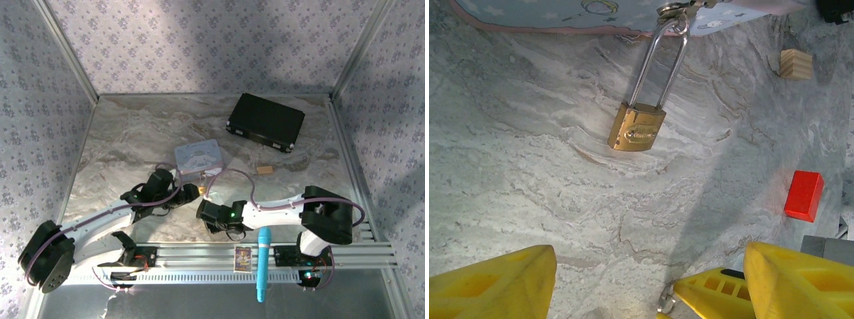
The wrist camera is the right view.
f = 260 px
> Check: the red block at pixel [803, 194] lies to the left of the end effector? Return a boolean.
False
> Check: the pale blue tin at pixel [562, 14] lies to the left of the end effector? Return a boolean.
True
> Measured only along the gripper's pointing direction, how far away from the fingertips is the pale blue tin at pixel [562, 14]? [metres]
0.055 m.
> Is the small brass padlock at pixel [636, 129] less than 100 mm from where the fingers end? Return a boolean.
True
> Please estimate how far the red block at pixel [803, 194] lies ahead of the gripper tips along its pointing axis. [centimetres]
21.9 cm.
